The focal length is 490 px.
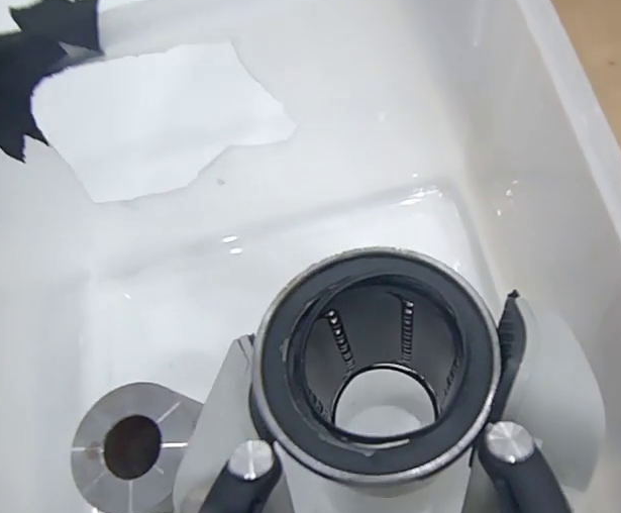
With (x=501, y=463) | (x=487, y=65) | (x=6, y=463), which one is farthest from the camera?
(x=6, y=463)

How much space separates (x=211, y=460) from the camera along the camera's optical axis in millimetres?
93

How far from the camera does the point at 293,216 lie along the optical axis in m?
0.220

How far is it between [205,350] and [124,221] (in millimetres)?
60

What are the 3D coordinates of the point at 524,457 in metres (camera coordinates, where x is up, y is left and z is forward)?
(-0.036, -0.037, 0.077)

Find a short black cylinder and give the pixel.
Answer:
(374, 372)

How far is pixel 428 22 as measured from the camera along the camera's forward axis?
0.151 m

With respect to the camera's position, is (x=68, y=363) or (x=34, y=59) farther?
(x=68, y=363)

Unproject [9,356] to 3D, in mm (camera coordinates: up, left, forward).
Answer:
(-43, 126, 217)

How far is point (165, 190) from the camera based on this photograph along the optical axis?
0.199 meters

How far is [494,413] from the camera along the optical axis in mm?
92

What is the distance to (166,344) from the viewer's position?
0.688ft

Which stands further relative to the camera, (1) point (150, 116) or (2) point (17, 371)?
(2) point (17, 371)

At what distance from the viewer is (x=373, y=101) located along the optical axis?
0.576 ft

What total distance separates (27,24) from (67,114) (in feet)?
0.088

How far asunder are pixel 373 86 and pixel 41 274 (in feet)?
0.531

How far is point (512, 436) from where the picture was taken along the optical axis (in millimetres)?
82

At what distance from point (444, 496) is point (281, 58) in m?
0.153

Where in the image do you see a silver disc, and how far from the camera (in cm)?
(131, 445), 14.4 cm
